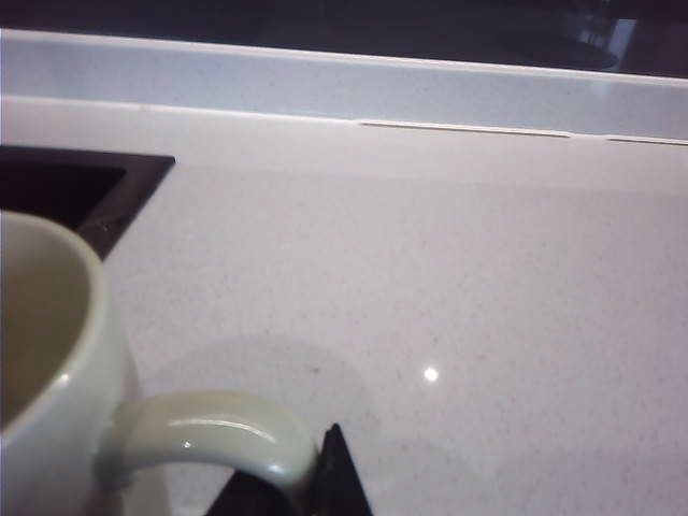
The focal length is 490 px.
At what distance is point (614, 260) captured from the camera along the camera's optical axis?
28.8 centimetres

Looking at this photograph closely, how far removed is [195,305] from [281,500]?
0.521ft

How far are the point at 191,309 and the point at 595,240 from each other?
0.242m

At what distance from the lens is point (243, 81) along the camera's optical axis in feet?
1.393

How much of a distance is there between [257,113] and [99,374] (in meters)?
0.387

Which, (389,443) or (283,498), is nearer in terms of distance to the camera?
(283,498)

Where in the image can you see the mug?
[48, 356]

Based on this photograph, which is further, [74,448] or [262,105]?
[262,105]

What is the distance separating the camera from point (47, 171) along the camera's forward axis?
0.330 m

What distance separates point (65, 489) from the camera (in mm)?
79

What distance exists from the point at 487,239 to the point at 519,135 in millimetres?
197

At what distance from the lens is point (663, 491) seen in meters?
0.169

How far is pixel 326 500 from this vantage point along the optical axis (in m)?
0.078

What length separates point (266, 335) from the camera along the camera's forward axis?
0.716 feet

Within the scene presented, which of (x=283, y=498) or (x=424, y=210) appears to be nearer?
(x=283, y=498)

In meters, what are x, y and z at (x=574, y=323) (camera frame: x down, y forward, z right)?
(0.032, 0.239, 0.109)

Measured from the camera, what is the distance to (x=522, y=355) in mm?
219

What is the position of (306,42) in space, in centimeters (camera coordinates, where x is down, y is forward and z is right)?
(-18.7, 42.9, -3.8)
